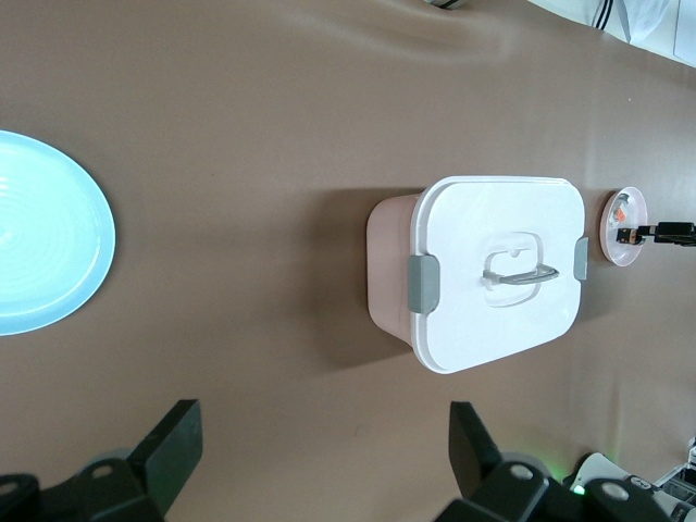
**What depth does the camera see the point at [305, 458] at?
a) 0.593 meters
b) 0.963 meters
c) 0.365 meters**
a)

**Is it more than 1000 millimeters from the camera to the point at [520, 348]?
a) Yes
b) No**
b)

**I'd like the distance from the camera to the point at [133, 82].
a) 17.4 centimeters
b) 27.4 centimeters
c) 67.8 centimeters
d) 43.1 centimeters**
d)

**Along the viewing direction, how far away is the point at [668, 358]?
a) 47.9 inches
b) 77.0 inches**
a)

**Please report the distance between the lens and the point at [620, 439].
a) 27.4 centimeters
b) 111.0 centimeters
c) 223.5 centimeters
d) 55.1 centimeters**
b)

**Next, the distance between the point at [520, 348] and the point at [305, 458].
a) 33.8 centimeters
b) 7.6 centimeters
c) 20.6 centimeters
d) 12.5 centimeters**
a)

